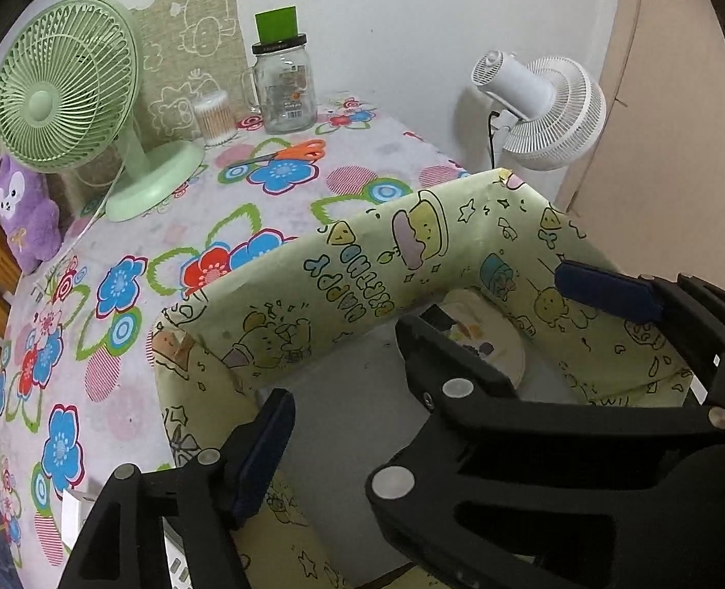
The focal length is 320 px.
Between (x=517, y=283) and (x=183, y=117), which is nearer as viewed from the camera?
(x=517, y=283)

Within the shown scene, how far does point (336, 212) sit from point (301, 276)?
0.167 metres

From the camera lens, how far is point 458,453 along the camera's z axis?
52 mm

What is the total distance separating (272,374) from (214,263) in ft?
0.462

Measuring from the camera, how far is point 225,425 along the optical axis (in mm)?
113

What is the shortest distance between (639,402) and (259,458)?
17.0 cm

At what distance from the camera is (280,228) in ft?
0.911

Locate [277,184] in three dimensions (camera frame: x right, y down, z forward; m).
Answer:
(-0.093, -0.120, 0.320)

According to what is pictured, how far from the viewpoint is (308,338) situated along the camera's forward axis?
16.3cm

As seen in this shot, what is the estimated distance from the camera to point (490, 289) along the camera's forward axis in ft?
0.658

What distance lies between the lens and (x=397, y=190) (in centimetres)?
30.0

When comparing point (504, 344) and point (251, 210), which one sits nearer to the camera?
point (504, 344)

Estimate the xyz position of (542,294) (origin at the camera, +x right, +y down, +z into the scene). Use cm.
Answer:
(10.1, -0.1, 15.8)

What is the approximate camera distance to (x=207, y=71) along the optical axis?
366mm

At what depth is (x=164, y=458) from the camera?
0.164m

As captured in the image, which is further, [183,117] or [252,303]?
[183,117]

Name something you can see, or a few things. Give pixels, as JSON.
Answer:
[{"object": "white remote", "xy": [176, 559]}]

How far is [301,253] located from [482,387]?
0.294ft
